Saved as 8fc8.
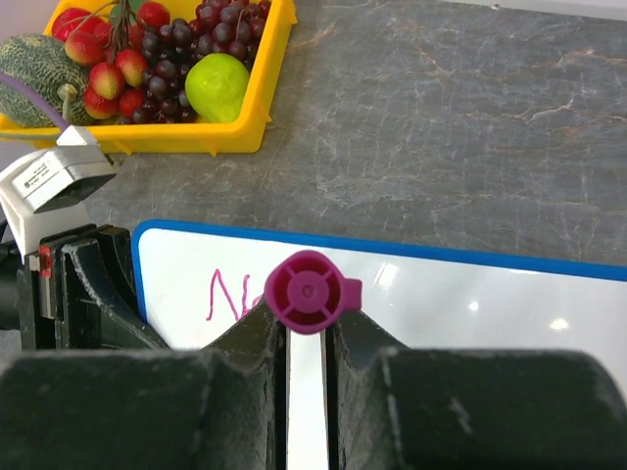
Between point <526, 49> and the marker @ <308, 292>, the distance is 16.7 in.
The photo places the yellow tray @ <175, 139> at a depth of 16.7 in.
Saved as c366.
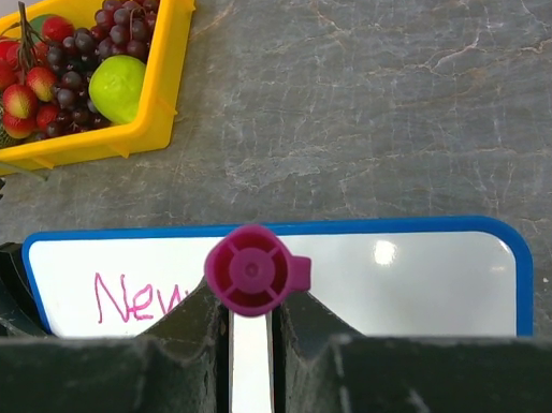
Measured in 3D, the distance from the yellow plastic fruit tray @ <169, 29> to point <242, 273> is 17.2 in.
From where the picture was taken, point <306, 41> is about 17.2 in away.
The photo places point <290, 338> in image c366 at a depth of 3.1 in.
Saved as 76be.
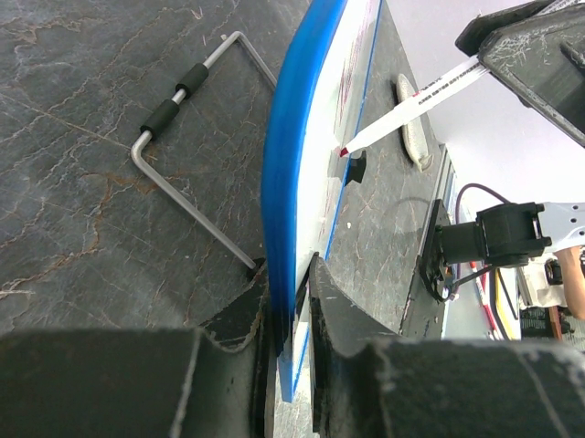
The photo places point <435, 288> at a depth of 20.6 in.
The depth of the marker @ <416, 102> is 6.7 in.
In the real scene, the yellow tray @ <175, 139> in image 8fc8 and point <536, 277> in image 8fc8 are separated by 14.9 in, point to point.
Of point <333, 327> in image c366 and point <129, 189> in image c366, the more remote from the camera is point <129, 189> in image c366.
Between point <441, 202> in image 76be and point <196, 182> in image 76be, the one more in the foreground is point <196, 182> in image 76be.
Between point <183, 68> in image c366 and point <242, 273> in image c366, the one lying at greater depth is point <183, 68> in image c366.
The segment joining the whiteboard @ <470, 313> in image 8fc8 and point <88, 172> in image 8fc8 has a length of 9.2 in.
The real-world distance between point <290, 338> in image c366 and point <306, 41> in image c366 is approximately 16.1 in.
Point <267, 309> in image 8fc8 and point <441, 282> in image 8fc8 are 4.6 in apart.
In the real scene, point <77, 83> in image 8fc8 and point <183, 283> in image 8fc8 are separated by 14.3 in, point to point.
